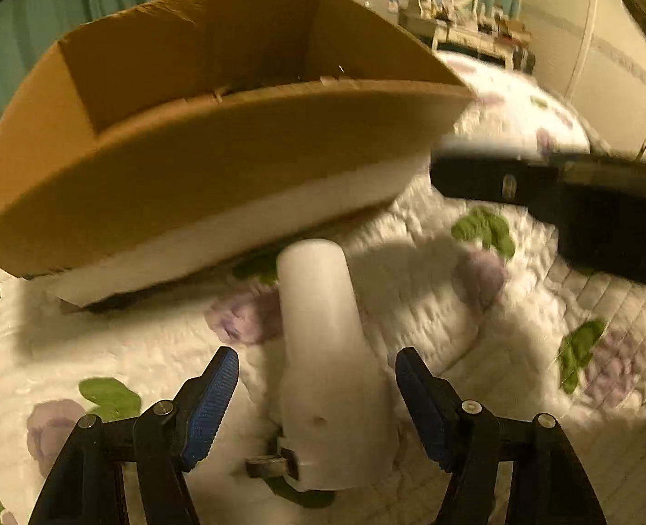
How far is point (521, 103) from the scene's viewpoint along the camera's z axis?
229 mm

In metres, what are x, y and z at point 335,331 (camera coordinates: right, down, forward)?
(0.004, 0.024, 0.096)

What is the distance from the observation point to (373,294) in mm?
146

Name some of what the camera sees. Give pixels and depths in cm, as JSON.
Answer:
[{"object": "white plastic bottle", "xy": [327, 364], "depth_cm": 8.8}]

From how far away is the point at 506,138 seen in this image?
0.579 feet

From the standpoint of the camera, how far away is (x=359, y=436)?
0.248ft

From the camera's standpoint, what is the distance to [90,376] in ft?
0.295

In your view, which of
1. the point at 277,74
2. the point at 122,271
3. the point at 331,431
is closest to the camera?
the point at 331,431

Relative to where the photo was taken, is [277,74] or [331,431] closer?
[331,431]

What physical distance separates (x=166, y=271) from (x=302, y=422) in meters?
0.090

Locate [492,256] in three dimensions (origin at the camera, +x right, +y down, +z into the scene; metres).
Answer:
(0.104, -0.005, 0.151)

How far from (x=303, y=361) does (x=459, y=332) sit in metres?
0.092

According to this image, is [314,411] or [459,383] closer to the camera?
[314,411]

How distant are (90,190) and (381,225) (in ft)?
0.496

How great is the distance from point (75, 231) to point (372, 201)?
5.75 inches

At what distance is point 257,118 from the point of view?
71 mm

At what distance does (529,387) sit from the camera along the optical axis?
111 millimetres

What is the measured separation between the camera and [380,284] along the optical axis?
0.148 meters
